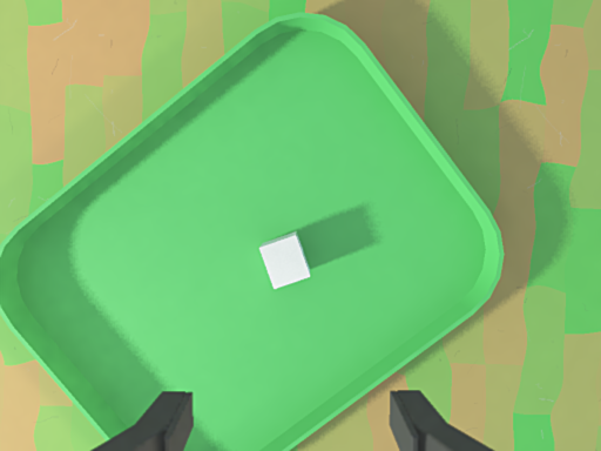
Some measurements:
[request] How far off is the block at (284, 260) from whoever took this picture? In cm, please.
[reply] 23.5
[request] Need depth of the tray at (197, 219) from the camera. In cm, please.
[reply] 25.2
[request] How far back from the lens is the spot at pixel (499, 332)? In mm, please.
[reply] 260
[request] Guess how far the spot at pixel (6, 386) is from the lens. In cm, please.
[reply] 26.6
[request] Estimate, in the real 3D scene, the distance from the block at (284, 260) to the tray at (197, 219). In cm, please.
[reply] 5.8
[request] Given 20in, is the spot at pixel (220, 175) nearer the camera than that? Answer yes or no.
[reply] Yes.
